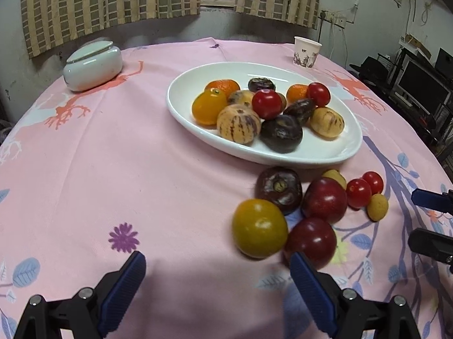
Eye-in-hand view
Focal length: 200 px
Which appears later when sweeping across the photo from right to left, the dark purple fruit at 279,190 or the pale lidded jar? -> The pale lidded jar.
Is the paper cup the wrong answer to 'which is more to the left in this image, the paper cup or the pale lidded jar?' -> Yes.
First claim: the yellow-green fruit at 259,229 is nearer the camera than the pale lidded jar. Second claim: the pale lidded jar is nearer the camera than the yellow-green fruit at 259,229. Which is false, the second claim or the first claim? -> The second claim.
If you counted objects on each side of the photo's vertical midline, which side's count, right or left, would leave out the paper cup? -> Left.
